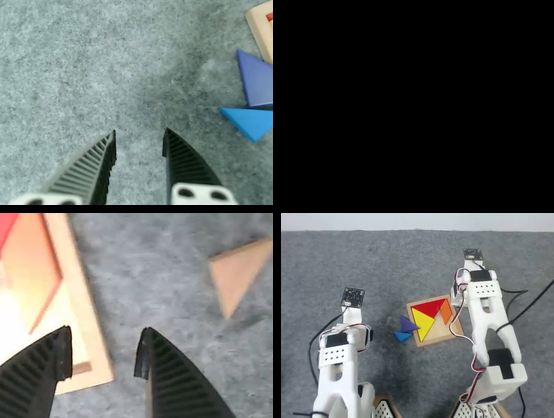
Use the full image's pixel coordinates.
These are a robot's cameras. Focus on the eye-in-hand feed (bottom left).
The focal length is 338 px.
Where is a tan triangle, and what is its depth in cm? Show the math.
Location: (240, 272)
Endpoints: (217, 255), (254, 279)
Size in the image = sqrt((254 - 217)**2 + (279 - 255)**2) = 44 px
True size ~ 2.2 cm
Depth = focal length * true size / size in the image = 338 * 2.2 / 44 = 16.9 cm
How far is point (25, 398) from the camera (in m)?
0.091
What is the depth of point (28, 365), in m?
0.104
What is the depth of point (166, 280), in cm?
18.5
